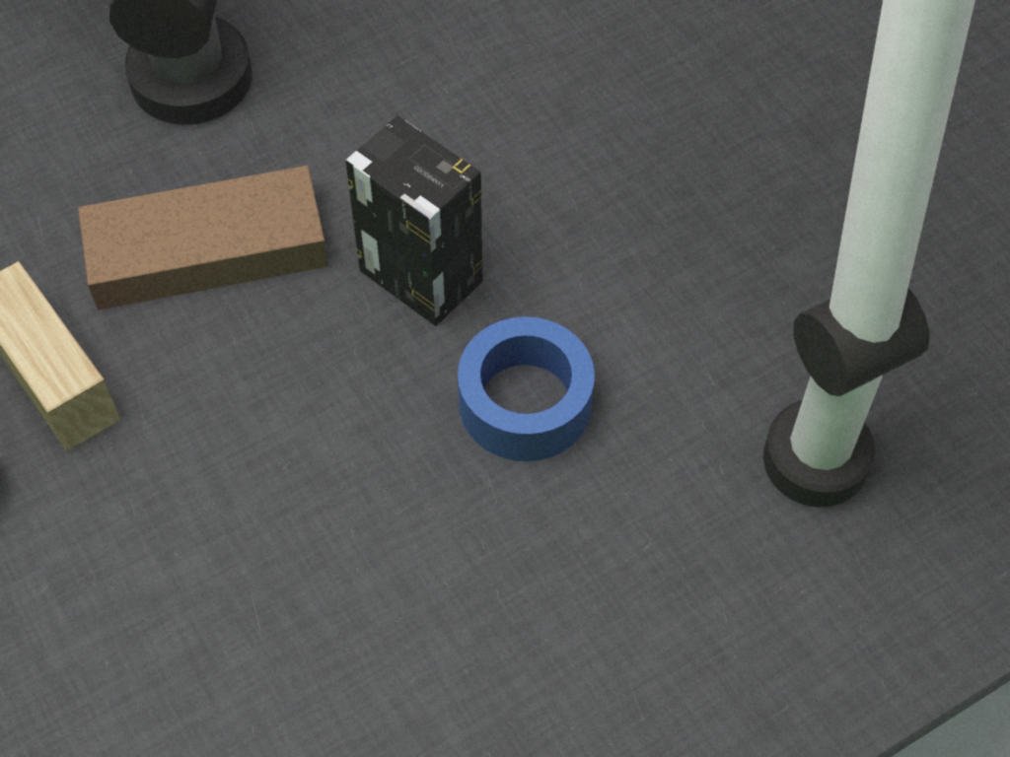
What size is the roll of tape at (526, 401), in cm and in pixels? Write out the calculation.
True size ~ 12.2 cm
Endpoints: (526, 317), (526, 460)
Size in pixels = 460 - 317 = 143 px
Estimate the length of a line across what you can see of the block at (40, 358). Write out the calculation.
True size ~ 5.6 cm
Endpoints: (14, 376), (72, 337)
Size in pixels = sqrt((72 - 14)**2 + (376 - 337)**2) = 70 px
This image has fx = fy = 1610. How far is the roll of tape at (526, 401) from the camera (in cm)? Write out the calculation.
Depth = focal length * true size / size in pixels = 1610 * 12.2 / 143 = 137.4 cm
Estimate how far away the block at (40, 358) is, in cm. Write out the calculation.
Depth = focal length * true size / size in pixels = 1610 * 5.6 / 70 = 128.8 cm
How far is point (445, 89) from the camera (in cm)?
155.3
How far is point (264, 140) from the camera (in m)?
1.520
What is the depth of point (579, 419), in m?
1.325
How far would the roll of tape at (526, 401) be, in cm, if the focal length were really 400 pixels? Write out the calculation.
Depth = focal length * true size / size in pixels = 400 * 12.2 / 143 = 34.1 cm
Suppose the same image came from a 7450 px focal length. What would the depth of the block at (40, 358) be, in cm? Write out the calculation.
Depth = focal length * true size / size in pixels = 7450 * 5.6 / 70 = 596.0 cm
